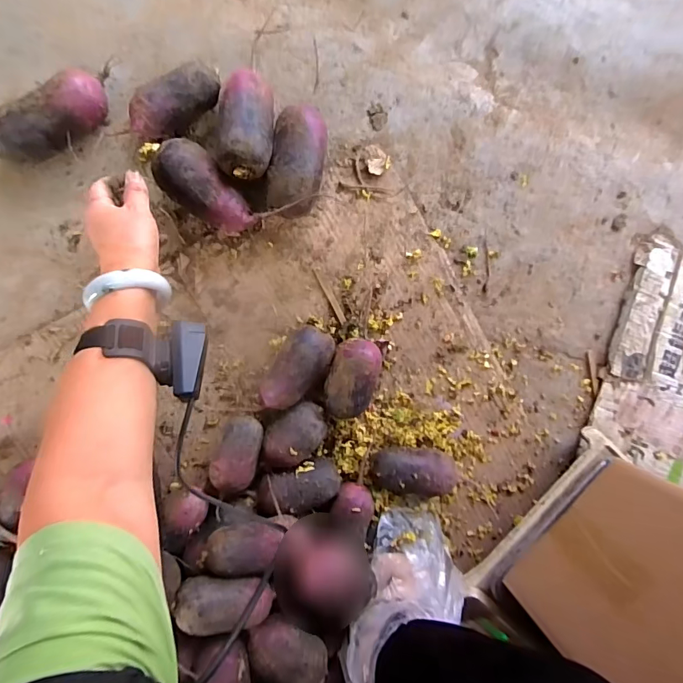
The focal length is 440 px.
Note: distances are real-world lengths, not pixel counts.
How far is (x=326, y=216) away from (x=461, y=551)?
494 mm

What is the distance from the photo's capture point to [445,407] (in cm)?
59.5

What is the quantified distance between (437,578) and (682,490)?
0.945 feet

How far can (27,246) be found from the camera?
0.52 m

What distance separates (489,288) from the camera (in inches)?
23.44

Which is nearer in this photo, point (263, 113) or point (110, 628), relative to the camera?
point (110, 628)

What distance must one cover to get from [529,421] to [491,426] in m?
0.06

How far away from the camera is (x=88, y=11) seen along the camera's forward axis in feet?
1.67

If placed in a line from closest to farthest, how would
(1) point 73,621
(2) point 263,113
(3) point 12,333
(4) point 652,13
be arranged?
1. (1) point 73,621
2. (2) point 263,113
3. (3) point 12,333
4. (4) point 652,13

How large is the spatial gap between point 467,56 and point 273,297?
1.332ft

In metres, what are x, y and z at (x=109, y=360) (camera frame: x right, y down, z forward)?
(-0.182, 0.015, 0.347)

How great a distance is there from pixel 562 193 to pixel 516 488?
0.41 metres

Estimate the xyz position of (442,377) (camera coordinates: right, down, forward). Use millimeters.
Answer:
(136, 48, 593)

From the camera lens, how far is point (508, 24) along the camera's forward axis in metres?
0.57

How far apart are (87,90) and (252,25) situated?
0.694 feet

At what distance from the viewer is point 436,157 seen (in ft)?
1.88

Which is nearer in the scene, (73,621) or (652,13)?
(73,621)

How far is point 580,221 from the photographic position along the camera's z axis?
61.0 centimetres

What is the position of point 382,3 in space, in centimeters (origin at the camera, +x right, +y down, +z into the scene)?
(5.1, -42.2, 55.0)

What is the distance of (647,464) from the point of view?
639 millimetres

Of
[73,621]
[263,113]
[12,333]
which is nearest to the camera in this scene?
[73,621]

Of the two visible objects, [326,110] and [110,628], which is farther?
[326,110]

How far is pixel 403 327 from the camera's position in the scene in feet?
1.90
